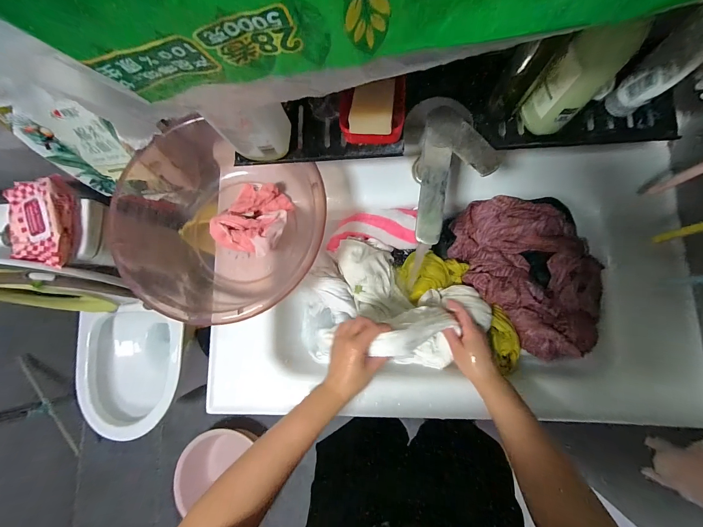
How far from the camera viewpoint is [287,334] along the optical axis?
22.78 inches

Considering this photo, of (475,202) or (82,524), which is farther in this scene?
(82,524)

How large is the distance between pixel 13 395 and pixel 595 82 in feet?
6.088

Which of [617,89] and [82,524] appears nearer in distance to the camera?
[617,89]

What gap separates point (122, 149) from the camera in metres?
0.507

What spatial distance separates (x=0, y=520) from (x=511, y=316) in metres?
1.758

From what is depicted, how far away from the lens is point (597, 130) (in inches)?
15.69

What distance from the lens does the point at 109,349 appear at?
1.079 meters

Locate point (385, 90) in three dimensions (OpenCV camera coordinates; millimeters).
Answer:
(42, -211, 366)

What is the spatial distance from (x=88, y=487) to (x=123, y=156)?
56.74 inches

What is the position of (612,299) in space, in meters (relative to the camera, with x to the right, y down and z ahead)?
(0.462, 0.064, 0.533)

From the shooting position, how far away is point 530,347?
1.723 feet

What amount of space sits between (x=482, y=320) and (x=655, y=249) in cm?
30.5

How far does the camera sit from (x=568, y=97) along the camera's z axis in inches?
13.09

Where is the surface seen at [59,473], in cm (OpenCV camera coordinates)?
(-113.6, 81.9, 117.0)

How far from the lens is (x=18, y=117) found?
426mm

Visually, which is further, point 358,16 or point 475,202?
point 475,202

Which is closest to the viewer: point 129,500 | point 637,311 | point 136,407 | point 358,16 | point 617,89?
point 358,16

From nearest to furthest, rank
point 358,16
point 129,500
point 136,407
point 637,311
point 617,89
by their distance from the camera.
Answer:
point 358,16 → point 617,89 → point 637,311 → point 136,407 → point 129,500

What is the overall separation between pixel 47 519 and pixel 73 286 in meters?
1.098

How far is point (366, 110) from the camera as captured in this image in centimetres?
37.6

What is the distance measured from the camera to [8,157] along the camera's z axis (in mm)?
813

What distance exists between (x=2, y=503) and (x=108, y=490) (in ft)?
0.992
